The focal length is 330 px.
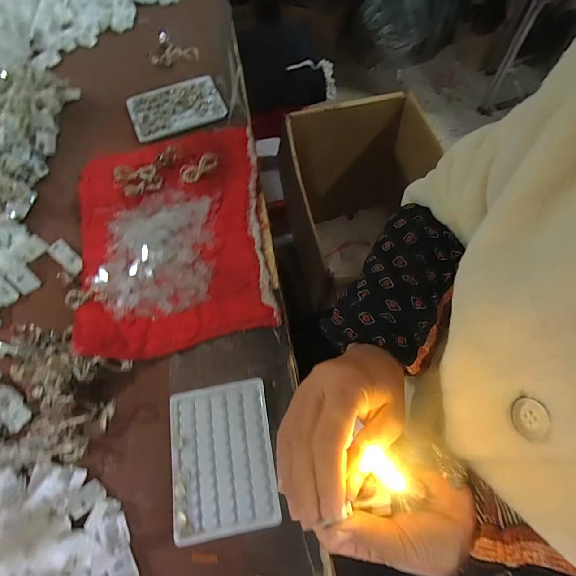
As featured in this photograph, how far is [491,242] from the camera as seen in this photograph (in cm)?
20.5

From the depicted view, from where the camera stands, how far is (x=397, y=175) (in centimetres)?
103.9

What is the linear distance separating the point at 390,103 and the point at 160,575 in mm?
984

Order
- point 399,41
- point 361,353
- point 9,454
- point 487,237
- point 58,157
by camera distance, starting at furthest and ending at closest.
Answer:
point 399,41 > point 58,157 > point 9,454 > point 361,353 > point 487,237

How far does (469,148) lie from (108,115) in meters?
0.542

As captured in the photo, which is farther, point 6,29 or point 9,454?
point 6,29

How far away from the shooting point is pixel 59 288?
0.414 metres

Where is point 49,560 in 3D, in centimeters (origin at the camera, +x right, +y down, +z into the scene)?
(-18.4, 21.4, 25.6)

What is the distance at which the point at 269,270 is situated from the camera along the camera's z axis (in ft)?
1.302

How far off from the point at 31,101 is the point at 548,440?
648mm

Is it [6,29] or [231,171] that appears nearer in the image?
[231,171]

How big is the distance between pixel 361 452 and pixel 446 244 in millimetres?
204

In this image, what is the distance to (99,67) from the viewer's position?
614 millimetres

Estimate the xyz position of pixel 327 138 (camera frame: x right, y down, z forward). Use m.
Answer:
(0.114, -0.395, 0.921)

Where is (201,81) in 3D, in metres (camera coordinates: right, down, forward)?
(-0.126, -0.311, 0.550)

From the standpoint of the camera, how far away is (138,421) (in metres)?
0.335

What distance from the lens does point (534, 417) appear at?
17.0cm

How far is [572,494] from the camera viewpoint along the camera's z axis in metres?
0.153

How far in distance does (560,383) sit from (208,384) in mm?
293

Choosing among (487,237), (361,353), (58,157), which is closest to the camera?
(487,237)

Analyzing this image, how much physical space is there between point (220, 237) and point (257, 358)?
16.0 cm

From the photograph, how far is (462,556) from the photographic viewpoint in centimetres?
19.0
